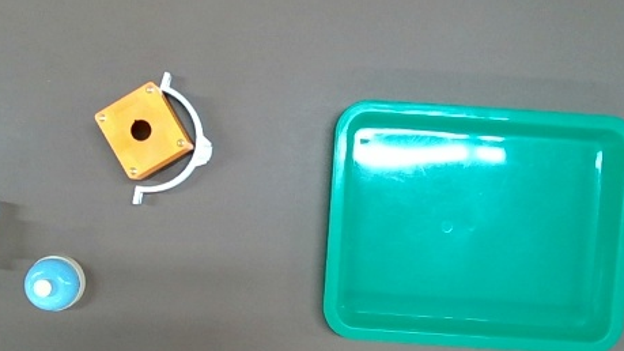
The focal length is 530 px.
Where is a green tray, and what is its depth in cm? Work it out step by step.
Pixel: (480, 222)
Edge pixels: (473, 345), (489, 109)
Size in pixels = sqrt((489 - 473)^2 + (345 - 109)^2) = 237 px
Actual size ≈ 26.0 cm
Distance from the camera = focal length * actual size / size in pixels = 530 * 26.0 / 237 = 58.1 cm
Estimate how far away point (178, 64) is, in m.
0.599
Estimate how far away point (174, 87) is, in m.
0.601
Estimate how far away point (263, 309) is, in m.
0.611
